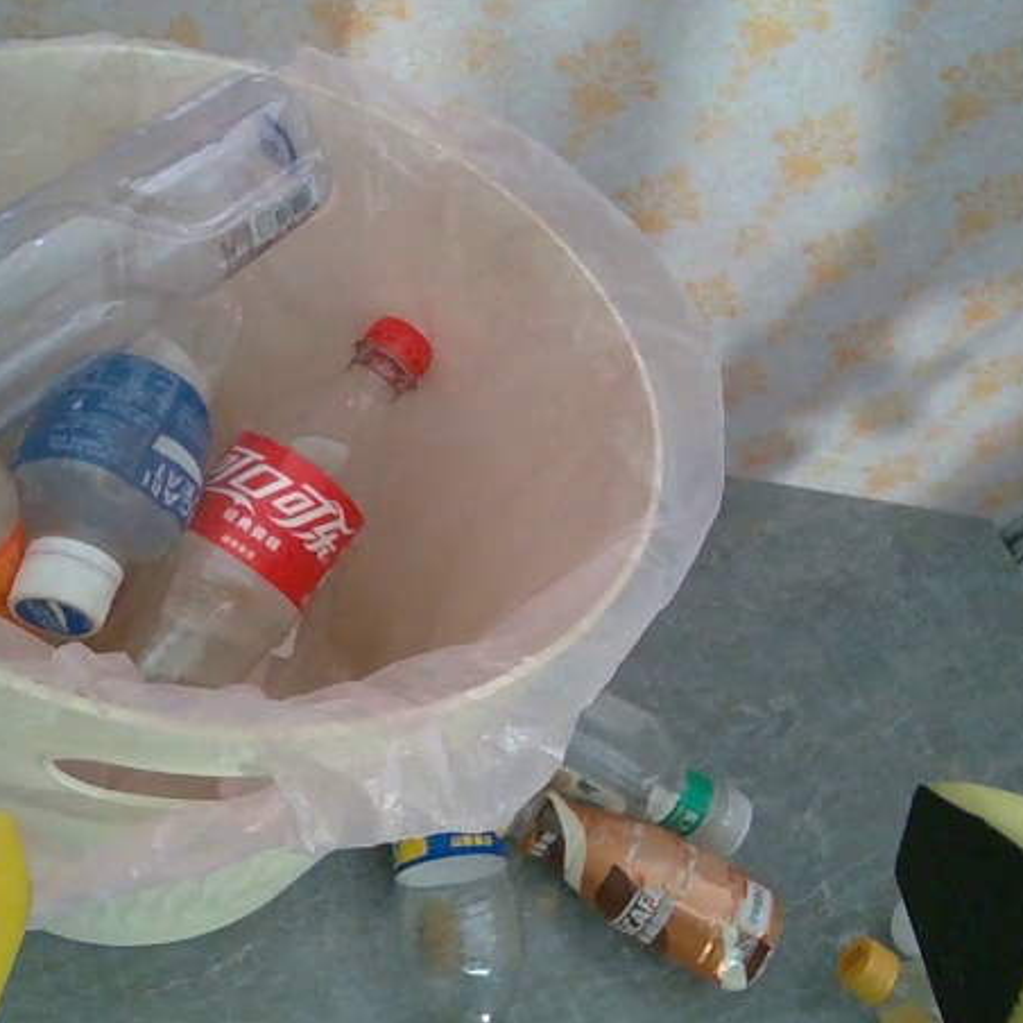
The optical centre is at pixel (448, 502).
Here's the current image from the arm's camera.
- position of the brown-labelled bottle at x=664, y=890 wrt camera, x right, y down, z forward, units inches?
= 4.4, 7.9, 18.1
- Report x, y, z in inches for the lime-green label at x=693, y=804, relative to the camera, with axes x right, y down, z forward.
= 5.5, 6.8, 19.9
